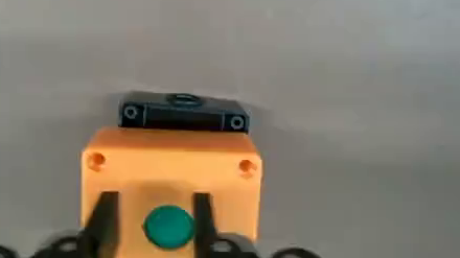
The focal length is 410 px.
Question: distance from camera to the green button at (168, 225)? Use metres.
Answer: The depth is 0.170 metres.

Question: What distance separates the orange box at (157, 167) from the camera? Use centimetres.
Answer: Roughly 17.1 centimetres from the viewpoint.

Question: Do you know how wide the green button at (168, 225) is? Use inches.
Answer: My estimate is 0.8 inches.

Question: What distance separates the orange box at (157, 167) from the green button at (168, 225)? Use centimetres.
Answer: About 2.5 centimetres, straight-line.

